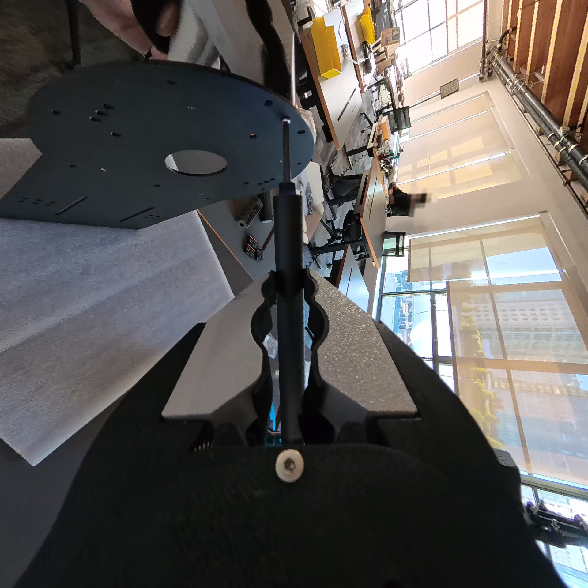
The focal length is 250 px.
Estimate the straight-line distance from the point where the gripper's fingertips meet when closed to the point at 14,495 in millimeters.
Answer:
326

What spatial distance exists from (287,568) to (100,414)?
0.341 meters

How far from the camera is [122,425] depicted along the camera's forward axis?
0.061 m

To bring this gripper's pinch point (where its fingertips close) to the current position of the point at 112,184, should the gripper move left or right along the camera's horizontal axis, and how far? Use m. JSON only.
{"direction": "left", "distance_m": 0.127}

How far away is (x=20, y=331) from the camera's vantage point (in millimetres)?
232

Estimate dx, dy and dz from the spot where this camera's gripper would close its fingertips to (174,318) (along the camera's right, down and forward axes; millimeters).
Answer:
(-174, 49, 209)

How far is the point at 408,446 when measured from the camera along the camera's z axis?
5.7 centimetres

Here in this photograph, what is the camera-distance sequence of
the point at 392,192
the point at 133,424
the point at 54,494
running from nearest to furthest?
1. the point at 133,424
2. the point at 54,494
3. the point at 392,192

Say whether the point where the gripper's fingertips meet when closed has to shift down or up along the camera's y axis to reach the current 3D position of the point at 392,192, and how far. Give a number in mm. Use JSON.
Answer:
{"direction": "up", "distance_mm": 1705}

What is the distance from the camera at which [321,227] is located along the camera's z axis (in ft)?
11.157

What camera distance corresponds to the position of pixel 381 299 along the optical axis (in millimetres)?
4554

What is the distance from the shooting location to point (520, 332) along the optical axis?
10.400 feet

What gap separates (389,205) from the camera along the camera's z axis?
4.335 metres

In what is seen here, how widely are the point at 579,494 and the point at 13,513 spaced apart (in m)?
3.779

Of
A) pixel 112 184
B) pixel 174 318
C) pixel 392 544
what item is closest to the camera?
pixel 392 544

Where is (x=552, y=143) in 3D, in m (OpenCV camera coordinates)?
(4.114, -2.405, 3.934)

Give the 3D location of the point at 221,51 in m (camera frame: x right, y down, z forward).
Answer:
(-0.035, -0.119, 0.121)

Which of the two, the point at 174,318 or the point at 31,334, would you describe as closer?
the point at 31,334

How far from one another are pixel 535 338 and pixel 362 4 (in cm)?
474.3

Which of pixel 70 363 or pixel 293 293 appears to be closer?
pixel 293 293

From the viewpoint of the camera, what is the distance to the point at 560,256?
3.344 metres

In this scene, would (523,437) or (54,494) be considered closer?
(54,494)

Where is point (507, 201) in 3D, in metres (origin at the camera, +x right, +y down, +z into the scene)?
(3.684, -1.590, 4.249)

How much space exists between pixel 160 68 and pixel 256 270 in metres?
1.006

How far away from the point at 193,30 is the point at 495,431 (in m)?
3.840

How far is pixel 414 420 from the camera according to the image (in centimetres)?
6.2

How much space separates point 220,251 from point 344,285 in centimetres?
172.9
